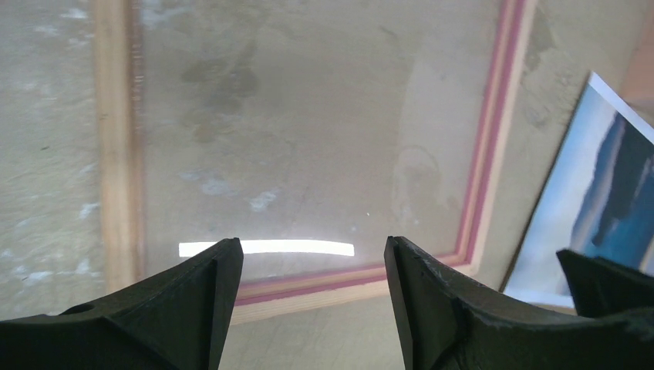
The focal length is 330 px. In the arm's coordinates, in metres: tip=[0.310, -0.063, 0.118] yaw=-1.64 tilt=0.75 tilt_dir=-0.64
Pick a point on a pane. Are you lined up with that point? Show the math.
Pane: pixel (314, 95)
Where the gripper would land, going straight down: (254, 192)
Offset right in the picture ≈ 0.046 m
Offset up in the picture ≈ 0.069 m
Picture right, in the arm's axes = (cos(yaw), sin(yaw)) = (cos(-1.64), sin(-1.64)) = (-0.069, -0.998)
Picture up, in the arm's axes = (-sin(yaw), cos(yaw)) = (0.998, -0.069)
Move = offset right · picture right + offset up · picture up = 0.046 · (-0.069, -0.998) + 0.069 · (0.998, -0.069) = (0.066, -0.051) m
Target = tip + move = (0.310, -0.063) + (0.066, -0.051) = (0.376, -0.114) m
Length of the move = √(0.066² + (-0.051)²) = 0.083 m
Lined up (within 0.02 m)? 0.083 ≥ 0.02, so no
